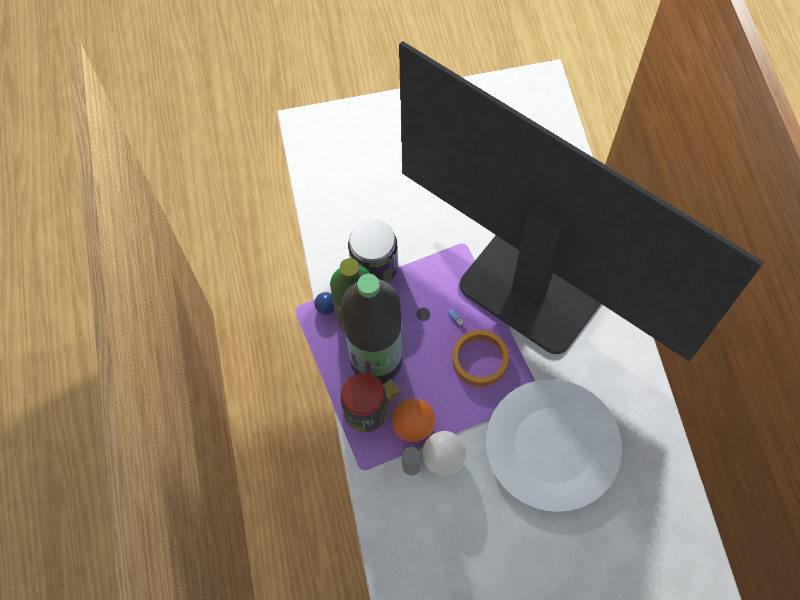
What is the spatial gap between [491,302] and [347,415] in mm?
327

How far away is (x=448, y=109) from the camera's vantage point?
4.644ft

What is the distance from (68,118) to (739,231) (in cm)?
203.1

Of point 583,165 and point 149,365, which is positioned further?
point 149,365

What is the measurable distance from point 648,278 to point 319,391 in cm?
130.3

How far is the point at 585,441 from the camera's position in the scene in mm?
1596

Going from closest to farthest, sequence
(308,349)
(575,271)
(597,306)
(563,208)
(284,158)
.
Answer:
(563,208) → (575,271) → (597,306) → (308,349) → (284,158)

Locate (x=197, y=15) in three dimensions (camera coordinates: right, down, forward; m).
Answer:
(-0.628, -0.882, 3.055)

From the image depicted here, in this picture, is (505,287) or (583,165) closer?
(583,165)

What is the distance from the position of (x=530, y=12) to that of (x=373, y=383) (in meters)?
1.87

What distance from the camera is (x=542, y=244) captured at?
1.49 metres

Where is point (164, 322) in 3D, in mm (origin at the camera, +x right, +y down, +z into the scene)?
(-447, 43, 1870)

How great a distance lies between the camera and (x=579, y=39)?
9.837 feet

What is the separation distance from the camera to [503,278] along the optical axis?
170.7 cm

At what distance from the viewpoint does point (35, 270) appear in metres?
2.71

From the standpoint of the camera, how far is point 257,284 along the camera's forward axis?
268.9cm

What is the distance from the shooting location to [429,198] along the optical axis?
1.78m
